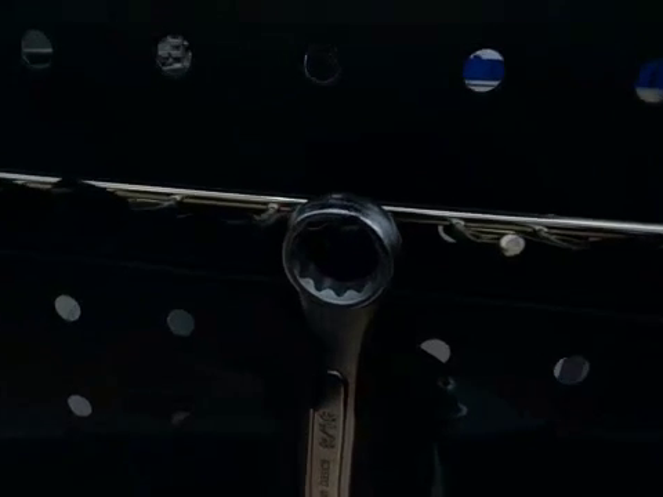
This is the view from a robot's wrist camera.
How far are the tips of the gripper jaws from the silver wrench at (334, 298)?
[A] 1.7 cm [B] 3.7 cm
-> [A] 1.7 cm
